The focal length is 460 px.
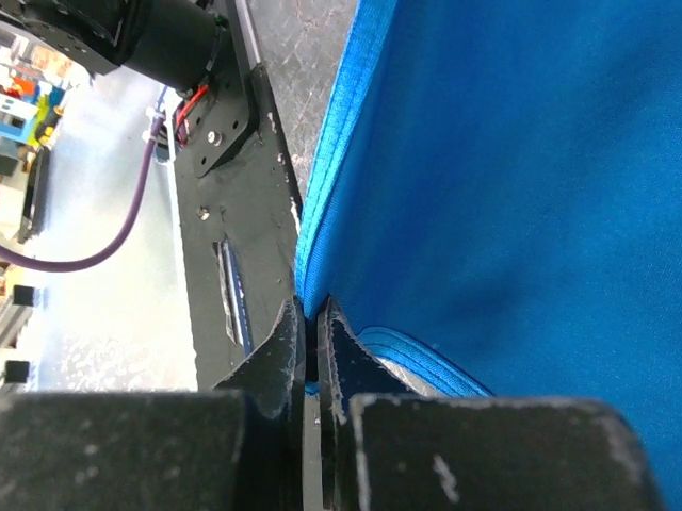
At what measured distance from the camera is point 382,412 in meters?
0.03

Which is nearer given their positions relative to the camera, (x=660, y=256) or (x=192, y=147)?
(x=660, y=256)

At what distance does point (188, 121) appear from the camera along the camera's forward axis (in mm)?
354

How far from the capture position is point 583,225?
0.16 m

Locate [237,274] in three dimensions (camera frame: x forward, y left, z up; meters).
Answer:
(0.285, 0.065, -0.012)

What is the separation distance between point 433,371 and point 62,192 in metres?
0.61

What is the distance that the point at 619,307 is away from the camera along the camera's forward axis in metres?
0.15

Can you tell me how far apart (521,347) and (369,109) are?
9.8 cm

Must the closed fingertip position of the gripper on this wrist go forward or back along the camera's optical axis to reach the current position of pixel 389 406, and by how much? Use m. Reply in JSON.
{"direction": "back", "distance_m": 0.115}

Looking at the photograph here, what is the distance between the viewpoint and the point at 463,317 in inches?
6.86

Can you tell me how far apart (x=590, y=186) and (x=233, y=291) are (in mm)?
198

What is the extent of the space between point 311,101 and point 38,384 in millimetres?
489

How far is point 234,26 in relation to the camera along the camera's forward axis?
0.34m

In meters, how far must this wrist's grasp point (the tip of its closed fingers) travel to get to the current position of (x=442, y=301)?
0.05

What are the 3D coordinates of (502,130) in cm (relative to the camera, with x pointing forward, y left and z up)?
(16.7, -5.8, 4.5)

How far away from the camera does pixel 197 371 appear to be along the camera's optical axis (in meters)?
0.29

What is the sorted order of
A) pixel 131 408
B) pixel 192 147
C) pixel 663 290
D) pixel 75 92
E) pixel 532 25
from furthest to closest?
pixel 75 92
pixel 192 147
pixel 532 25
pixel 663 290
pixel 131 408

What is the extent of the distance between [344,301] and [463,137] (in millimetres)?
72

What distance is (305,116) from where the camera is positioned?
0.889 ft

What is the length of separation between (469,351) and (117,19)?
0.28m

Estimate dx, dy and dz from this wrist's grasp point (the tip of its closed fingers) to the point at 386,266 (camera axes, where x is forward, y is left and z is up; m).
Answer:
(0.016, -0.025, 0.013)

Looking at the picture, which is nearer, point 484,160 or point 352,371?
point 352,371

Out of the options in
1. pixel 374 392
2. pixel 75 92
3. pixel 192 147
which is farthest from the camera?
pixel 75 92

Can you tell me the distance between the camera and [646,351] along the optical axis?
5.49 inches

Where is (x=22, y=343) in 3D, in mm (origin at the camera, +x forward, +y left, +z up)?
(610, 439, -121)

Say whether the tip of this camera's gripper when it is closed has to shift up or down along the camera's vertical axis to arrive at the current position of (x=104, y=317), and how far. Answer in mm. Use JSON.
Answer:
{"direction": "down", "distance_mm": 41}

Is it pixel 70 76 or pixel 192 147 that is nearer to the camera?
pixel 192 147
